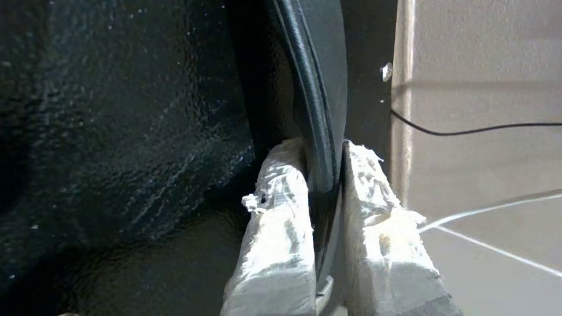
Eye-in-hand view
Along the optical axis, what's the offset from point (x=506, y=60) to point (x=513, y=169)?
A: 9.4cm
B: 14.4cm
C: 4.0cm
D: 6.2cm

D: 6.2cm

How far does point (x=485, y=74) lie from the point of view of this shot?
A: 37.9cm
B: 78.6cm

A: 37.9cm

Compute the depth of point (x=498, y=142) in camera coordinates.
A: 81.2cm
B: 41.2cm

B: 41.2cm

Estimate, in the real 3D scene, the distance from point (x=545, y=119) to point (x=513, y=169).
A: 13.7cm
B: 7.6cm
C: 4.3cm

B: 7.6cm

